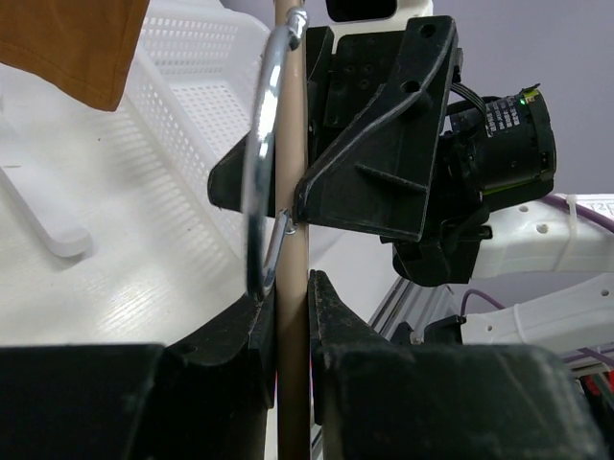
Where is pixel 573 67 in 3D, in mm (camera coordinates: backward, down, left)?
(-539, -244, -383)

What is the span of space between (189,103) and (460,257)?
0.433 metres

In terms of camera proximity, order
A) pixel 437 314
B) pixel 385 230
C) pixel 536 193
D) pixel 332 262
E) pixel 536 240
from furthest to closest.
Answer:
pixel 437 314 > pixel 332 262 > pixel 536 240 > pixel 536 193 > pixel 385 230

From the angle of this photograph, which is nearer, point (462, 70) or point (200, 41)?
point (200, 41)

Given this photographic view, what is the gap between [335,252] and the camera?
0.614m

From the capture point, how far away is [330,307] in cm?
10.2

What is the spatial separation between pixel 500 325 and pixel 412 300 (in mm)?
254

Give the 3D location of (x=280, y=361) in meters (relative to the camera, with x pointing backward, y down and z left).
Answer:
(-0.113, 0.038, 0.009)

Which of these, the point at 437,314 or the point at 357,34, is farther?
the point at 437,314

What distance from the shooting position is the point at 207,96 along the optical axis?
1.878 ft

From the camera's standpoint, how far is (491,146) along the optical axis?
231 mm

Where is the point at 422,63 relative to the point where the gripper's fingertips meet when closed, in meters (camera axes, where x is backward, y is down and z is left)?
(-0.014, -0.092, -0.055)

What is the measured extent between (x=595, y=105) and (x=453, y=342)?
1.336 feet

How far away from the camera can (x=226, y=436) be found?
0.203 feet

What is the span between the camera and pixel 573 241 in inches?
11.42

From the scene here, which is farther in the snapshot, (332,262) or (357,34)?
(332,262)

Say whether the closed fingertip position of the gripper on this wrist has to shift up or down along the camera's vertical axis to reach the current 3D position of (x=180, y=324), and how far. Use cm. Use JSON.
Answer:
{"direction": "down", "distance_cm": 7.7}

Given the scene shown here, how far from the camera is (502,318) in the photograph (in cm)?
44.3

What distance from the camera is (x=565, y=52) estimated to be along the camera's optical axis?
538mm

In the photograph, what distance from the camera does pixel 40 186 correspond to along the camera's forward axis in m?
0.345

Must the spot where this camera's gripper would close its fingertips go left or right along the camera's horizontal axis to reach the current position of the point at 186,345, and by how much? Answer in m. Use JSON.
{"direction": "left", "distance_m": 0.020}

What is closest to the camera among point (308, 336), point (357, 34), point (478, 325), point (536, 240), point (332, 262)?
point (308, 336)

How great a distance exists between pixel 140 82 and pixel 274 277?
0.405 m

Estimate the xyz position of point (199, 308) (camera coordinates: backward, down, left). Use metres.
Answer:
(-0.413, 0.080, 0.122)

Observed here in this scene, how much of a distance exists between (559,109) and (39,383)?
701mm

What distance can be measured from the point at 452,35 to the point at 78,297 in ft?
1.168

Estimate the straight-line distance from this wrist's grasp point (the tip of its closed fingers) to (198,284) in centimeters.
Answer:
30.4
